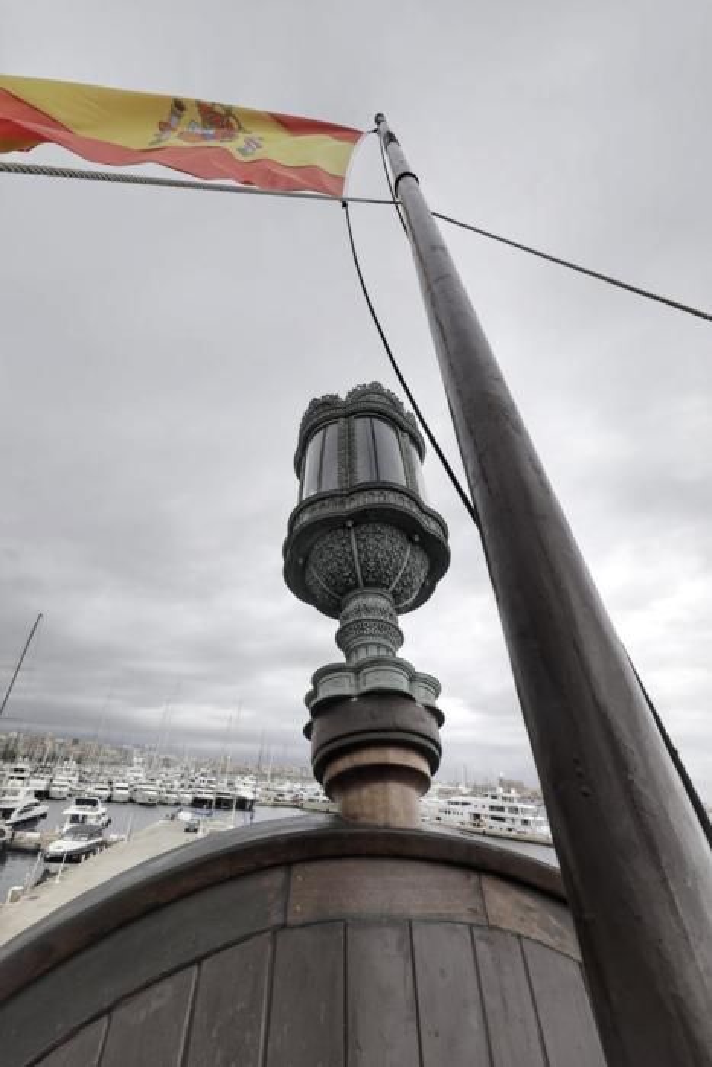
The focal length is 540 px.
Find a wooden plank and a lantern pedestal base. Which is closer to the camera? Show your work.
Wooden plank: pixel (383, 890), depth: about 145.7 cm
Lantern pedestal base: pixel (378, 785), depth: about 180.5 cm
Comparison: 145.7 < 180.5
Answer: wooden plank
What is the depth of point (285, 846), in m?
1.48
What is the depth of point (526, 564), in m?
1.09
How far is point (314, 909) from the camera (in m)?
1.40
